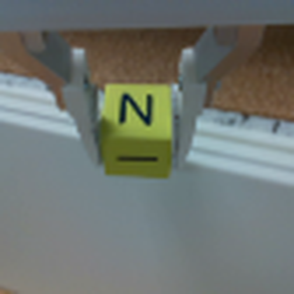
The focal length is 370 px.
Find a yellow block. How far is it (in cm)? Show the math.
Position in the image: (138, 131)
Opposite edges: (136, 85), (136, 173)
Size in pixels = 173 - 85 = 88 px
Physical size ≈ 4.8 cm
Depth = focal length · physical size / size in pixels = 370 · 4.8 / 88 = 20.2 cm
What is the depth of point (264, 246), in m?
0.241
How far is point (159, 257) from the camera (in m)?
0.281
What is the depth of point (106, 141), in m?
0.186
